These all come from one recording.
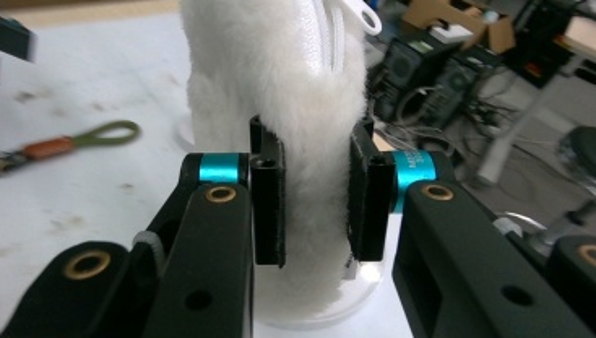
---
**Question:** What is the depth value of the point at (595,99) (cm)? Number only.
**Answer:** 146.9

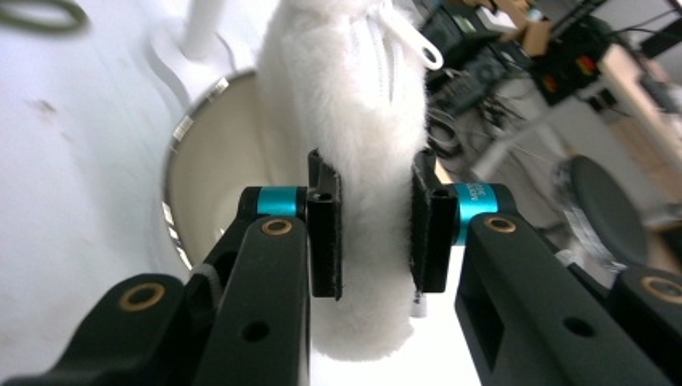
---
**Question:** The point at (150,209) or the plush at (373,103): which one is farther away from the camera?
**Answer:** point at (150,209)

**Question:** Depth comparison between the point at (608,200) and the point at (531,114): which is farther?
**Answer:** point at (531,114)

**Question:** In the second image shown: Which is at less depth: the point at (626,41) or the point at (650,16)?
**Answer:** point at (626,41)

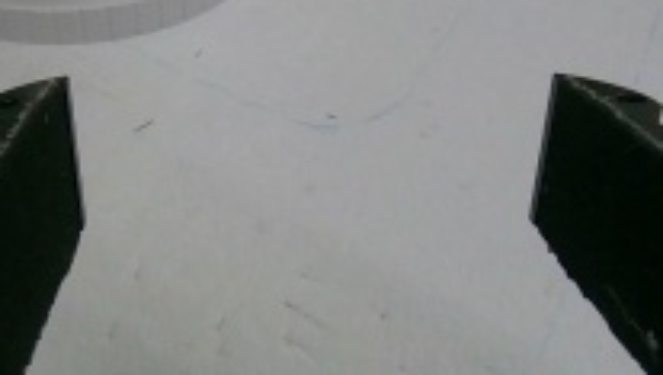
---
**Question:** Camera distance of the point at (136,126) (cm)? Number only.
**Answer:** 22.9

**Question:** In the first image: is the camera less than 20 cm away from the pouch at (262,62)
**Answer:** yes

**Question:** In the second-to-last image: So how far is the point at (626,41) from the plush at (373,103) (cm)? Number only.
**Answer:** 152.4

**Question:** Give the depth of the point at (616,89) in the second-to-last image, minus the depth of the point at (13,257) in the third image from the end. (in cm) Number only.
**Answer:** 72.3

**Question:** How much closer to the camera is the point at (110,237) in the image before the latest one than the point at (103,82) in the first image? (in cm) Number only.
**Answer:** 21.5

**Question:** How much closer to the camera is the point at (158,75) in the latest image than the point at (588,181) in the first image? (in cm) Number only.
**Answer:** 57.8

